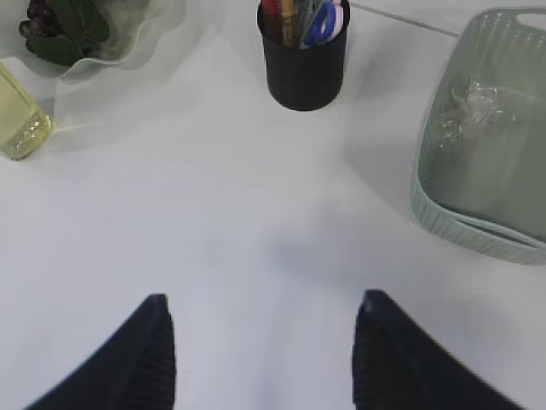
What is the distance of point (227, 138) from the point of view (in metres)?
0.567

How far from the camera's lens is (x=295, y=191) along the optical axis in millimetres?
540

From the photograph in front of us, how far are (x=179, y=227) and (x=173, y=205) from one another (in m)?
0.023

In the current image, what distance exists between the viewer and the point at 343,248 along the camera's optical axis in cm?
51.5

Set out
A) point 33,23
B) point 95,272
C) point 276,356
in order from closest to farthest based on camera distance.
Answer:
point 276,356
point 95,272
point 33,23

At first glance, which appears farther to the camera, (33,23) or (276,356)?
(33,23)

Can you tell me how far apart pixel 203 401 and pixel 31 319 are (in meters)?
0.177

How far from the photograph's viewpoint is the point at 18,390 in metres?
0.490

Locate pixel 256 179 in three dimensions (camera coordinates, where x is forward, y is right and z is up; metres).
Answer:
(0.547, -0.016, 0.025)

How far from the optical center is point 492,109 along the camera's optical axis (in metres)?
0.522

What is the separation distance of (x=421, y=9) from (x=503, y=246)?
0.293m

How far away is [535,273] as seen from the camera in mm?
495

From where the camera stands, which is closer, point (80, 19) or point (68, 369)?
point (68, 369)

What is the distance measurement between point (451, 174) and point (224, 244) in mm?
224

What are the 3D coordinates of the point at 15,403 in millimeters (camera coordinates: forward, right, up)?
(486, -222, -171)

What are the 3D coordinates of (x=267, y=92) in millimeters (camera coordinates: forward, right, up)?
(583, -5, 119)

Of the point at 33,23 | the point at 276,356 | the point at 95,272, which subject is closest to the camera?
the point at 276,356

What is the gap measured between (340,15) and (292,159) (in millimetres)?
144

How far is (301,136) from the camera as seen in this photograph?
1.842ft

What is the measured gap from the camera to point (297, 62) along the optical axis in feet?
1.608

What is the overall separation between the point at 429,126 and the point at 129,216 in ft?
0.963

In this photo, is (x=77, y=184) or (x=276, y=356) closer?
(x=276, y=356)

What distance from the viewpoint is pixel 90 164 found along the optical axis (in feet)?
1.864
